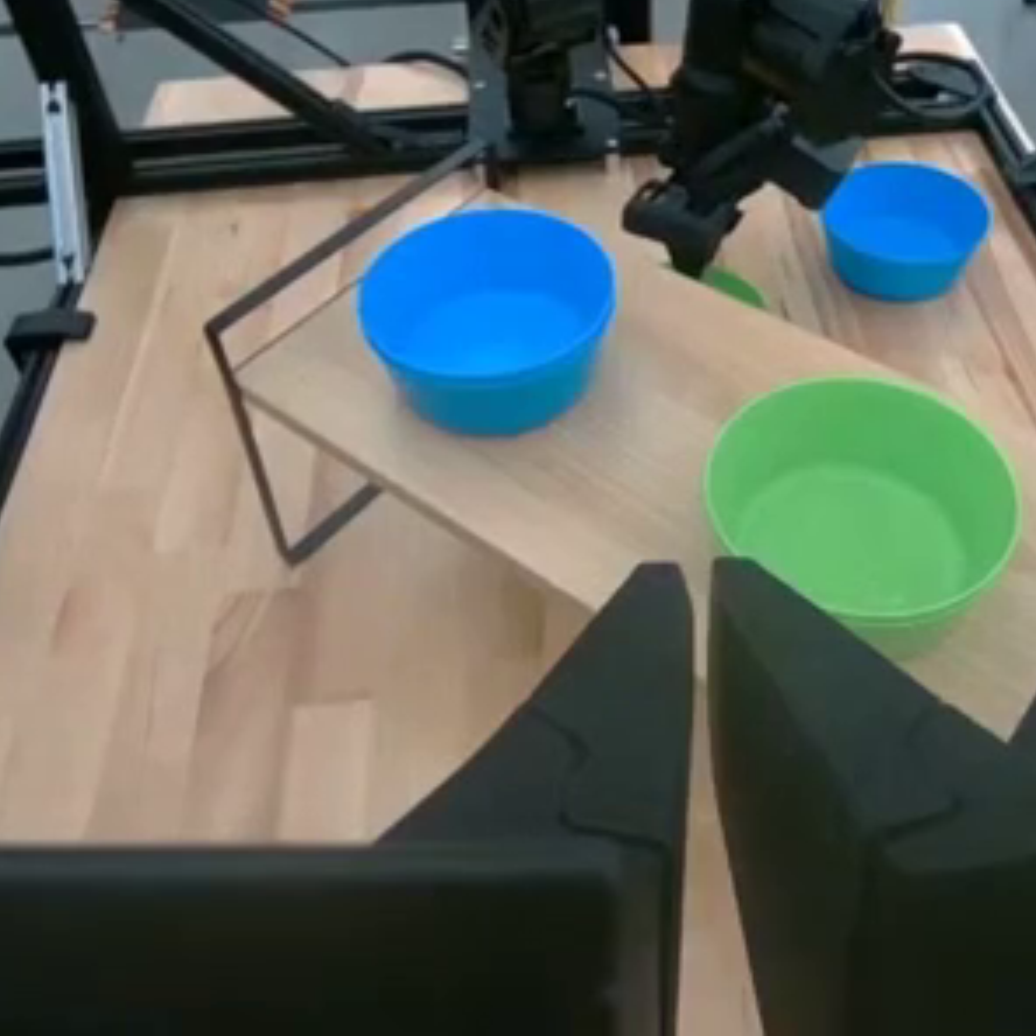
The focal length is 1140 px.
Prompt: Panning which way, right or left, would bring the blue mini bowl seen at (908, 211) through the centre of the view before it exits?
Response: Right

Prompt: Relative to the blue mini bowl seen at (908, 211), is the camera's pointing error a rightward one?
Response: No

